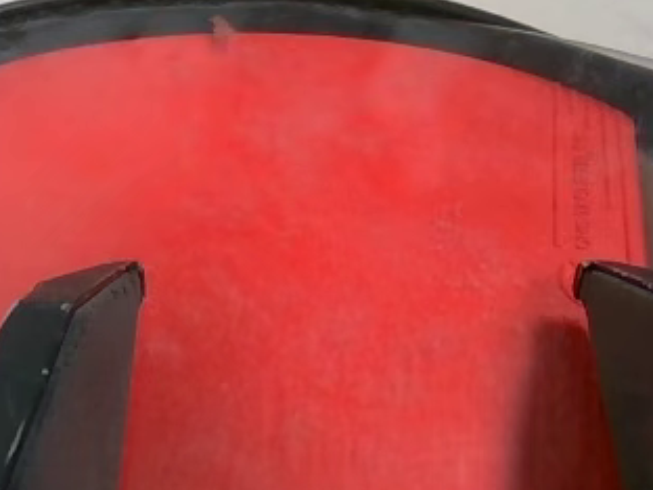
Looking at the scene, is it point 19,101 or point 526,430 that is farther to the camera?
point 19,101

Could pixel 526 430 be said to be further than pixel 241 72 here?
No

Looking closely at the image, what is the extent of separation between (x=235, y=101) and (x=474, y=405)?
6.8cm

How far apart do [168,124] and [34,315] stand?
6.9 centimetres

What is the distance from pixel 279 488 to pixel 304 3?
0.10 metres

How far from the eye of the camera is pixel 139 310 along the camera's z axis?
0.11m

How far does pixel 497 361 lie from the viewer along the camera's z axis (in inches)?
4.22

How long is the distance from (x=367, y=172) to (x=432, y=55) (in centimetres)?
3.0

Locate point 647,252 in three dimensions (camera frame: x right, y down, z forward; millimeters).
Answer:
(46, 1, 119)

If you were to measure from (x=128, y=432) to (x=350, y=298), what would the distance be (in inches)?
1.35

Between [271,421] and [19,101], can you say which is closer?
[271,421]

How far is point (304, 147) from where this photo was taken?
135 millimetres

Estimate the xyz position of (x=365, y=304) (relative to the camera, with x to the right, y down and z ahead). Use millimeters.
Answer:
(5, 8, 114)

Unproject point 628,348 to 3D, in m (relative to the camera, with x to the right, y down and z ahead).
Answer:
(0.034, 0.011, 0.094)

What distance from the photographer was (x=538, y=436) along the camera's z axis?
0.10 m

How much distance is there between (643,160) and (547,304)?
3.3cm

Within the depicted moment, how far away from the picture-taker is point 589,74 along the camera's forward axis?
0.464 ft

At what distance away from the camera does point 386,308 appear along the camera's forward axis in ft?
0.37

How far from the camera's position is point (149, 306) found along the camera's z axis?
0.12 meters

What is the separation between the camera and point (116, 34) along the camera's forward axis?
0.509ft

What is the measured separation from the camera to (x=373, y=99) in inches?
5.54
